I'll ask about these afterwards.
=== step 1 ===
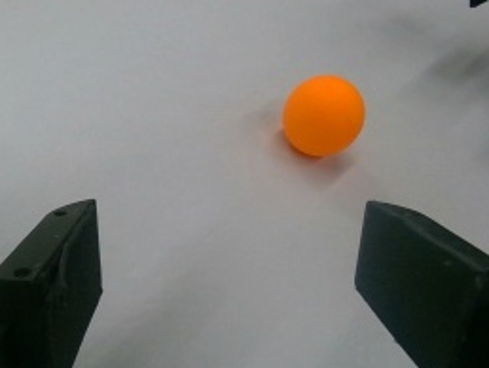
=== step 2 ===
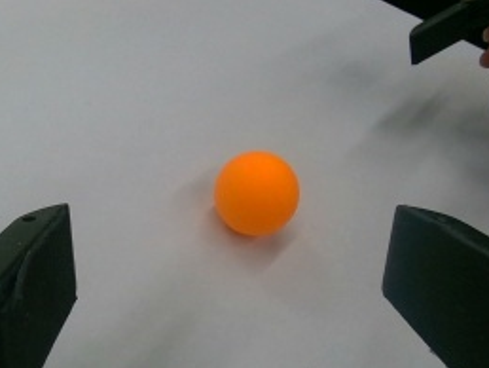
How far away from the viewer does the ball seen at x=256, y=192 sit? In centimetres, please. 18.2
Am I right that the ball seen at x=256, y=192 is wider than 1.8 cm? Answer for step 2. yep
